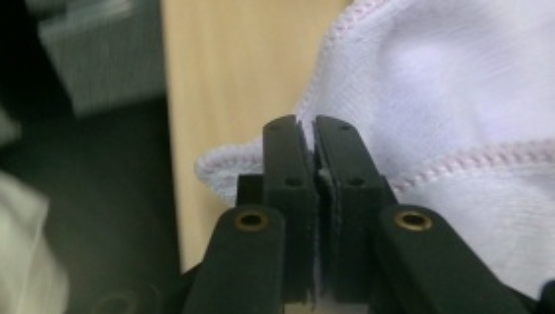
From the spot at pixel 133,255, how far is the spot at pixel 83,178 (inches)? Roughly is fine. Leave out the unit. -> 3
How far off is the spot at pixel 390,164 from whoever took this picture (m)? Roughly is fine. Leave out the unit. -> 0.12
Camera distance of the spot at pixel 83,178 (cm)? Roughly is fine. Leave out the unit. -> 27
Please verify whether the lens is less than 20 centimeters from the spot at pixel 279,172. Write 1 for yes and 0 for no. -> 1
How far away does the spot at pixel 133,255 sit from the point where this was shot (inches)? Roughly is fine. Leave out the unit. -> 9
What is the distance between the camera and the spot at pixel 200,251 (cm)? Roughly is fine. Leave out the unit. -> 14
